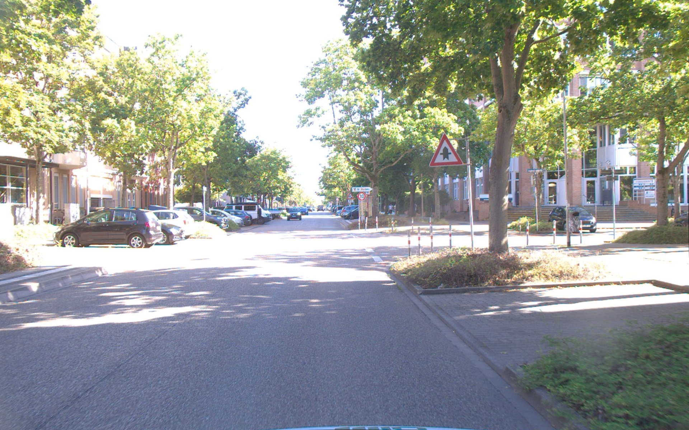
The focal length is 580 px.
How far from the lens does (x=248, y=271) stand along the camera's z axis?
14112mm

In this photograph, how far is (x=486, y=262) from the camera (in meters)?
11.5

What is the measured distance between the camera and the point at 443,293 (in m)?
10.4

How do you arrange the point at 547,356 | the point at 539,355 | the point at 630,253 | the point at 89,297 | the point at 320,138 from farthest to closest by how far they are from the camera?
1. the point at 320,138
2. the point at 630,253
3. the point at 89,297
4. the point at 539,355
5. the point at 547,356

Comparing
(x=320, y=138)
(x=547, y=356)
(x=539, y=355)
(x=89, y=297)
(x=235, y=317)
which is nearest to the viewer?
(x=547, y=356)

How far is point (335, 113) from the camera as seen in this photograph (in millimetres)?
45226

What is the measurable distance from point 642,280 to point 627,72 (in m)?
13.1

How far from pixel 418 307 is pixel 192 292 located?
14.4 feet

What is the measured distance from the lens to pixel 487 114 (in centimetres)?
3460

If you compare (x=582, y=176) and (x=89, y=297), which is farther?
(x=582, y=176)

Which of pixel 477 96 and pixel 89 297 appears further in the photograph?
pixel 477 96

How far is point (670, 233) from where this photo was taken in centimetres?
2007

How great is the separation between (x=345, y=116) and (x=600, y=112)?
78.5 ft

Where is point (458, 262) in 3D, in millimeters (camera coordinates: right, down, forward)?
(2122, 944, 11344)

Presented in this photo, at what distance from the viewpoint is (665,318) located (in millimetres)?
4952

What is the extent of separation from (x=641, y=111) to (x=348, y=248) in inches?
452

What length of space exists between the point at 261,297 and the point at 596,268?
616 centimetres

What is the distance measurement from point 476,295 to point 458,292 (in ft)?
1.25

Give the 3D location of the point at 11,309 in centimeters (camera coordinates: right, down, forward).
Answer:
(-565, 156, 965)

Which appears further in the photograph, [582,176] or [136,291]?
[582,176]

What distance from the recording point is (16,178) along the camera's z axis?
124 feet

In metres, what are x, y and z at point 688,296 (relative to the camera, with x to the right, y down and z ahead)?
(5.21, 1.26, 8.93)

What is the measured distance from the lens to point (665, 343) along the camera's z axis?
4.29 m
